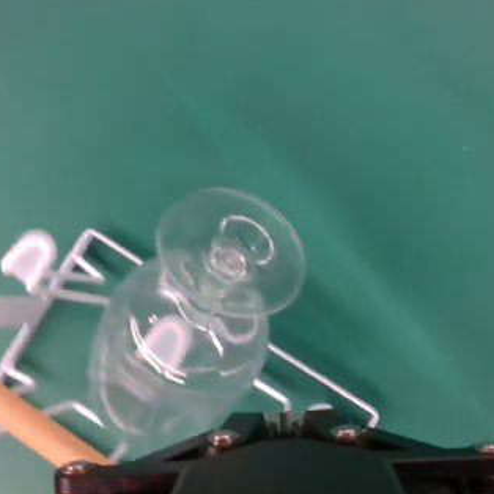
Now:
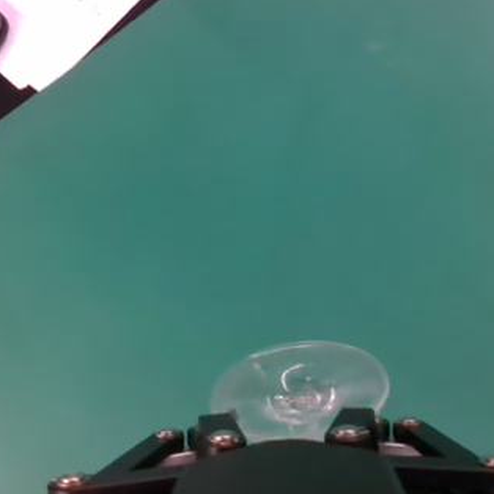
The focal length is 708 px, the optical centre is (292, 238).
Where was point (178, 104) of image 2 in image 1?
out of view
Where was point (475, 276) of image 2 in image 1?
[373, 84]
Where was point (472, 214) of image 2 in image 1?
[373, 22]
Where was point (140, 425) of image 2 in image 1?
[69, 229]
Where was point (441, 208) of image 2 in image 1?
[343, 17]
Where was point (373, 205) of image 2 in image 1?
[279, 15]
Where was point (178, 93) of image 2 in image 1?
out of view
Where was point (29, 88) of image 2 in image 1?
out of view
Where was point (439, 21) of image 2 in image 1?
out of view
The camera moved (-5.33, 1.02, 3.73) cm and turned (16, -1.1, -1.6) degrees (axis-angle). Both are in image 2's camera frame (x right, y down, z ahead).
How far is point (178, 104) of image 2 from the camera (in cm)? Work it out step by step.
Same point in image 1: out of view, so can't triangulate
Depth by eye ≈ 53.9 cm
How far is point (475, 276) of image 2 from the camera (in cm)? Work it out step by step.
Same point in image 1: (373, 84)
Lens distortion: small
Without the rotation = (373, 84) rotated by (-16, 1.1, 1.6) degrees = (387, 286)
Parallax in x = 387 - 475 = -88 px
Pixels from centre = 387 - 292 = 95 px
Depth = (focal length · move right - pixels from centre · move ahead) / parallax = (708 · (-5.33) - 95 · 3.73) / (-88) = (-3773.64 - 354.35) / (-88) = -4127.99 / (-88) = 46.9 cm
